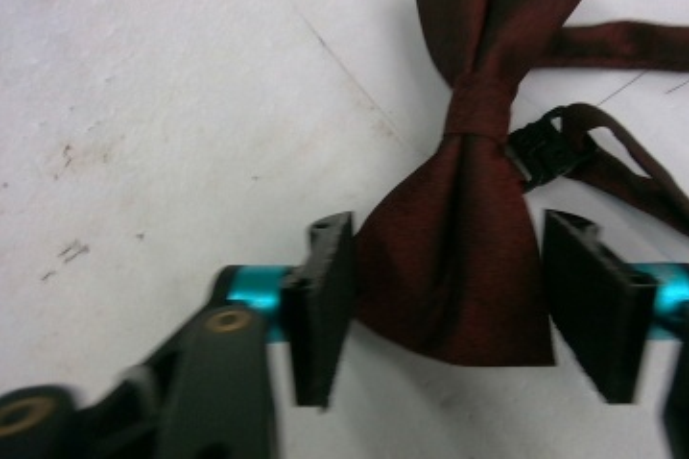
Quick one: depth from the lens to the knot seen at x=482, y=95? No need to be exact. It's 9 centimetres away.
